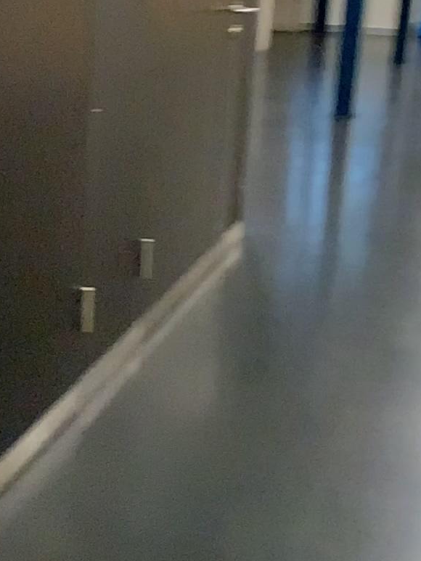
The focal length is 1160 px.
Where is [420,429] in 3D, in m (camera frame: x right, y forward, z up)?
(0.59, 3.32, -0.42)

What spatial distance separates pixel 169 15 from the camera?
143 inches

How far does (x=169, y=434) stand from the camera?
3.19 metres

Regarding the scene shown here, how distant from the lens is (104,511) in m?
2.78

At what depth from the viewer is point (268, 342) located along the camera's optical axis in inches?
152

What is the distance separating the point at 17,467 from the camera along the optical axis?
288 cm

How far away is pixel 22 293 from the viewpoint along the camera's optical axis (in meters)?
2.79

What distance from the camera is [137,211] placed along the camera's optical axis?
142 inches

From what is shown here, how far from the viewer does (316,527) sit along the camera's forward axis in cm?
276

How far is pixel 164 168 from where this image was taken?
3.81 meters
